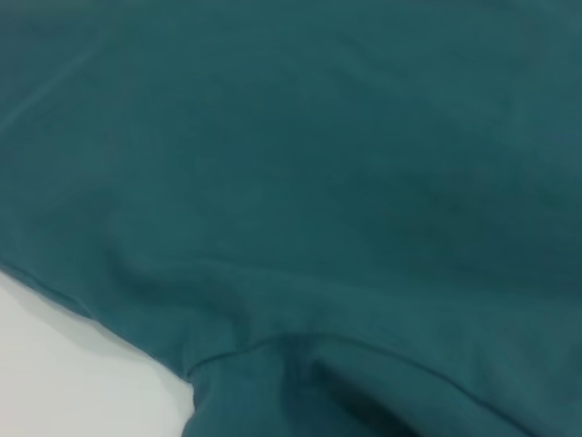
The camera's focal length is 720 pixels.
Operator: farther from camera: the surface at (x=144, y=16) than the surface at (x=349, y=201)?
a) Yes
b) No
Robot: a
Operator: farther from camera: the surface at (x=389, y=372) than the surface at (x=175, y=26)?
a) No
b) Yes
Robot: a
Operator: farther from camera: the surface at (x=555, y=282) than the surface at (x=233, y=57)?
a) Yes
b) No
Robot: b
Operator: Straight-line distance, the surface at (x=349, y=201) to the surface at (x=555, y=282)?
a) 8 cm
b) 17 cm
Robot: a
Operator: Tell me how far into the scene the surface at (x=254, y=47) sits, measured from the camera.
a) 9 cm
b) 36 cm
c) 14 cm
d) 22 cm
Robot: b
